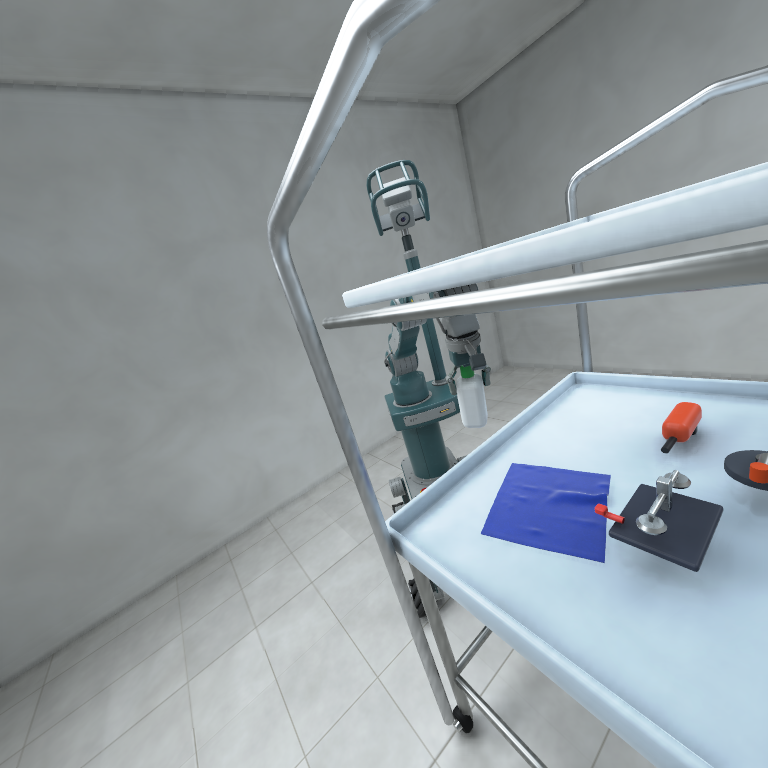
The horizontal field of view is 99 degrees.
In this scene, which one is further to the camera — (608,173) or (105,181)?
(608,173)

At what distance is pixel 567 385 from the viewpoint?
1.26m

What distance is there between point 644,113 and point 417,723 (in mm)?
3418

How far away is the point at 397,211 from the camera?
1.14m

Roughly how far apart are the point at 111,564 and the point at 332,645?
1.41m

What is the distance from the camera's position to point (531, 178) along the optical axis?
2.77 metres

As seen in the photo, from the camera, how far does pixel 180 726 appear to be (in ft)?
4.04

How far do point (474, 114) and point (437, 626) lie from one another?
374.4cm

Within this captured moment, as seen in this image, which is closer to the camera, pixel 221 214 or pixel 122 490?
pixel 122 490

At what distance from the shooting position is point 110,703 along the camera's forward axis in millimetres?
1392

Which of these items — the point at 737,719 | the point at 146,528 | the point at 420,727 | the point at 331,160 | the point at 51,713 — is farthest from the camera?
the point at 331,160

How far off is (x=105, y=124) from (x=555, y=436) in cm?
253.8

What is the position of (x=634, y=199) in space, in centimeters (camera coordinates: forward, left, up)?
(232.0, -178.0, 131.1)

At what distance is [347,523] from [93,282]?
1.92 metres

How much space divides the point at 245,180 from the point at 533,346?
2.91 metres

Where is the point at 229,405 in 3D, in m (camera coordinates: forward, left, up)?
(2.122, 1.004, -0.140)

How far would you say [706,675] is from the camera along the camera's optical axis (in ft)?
1.42

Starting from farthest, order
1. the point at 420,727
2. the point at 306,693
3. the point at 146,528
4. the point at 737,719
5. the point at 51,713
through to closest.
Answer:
the point at 146,528
the point at 51,713
the point at 306,693
the point at 420,727
the point at 737,719

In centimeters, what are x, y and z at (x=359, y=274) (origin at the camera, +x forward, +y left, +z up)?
(258.9, 19.4, 86.8)

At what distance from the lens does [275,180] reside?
216.2 centimetres

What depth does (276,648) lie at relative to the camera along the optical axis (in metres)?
1.41

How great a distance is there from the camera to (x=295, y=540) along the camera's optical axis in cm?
201.7

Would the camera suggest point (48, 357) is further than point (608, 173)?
No
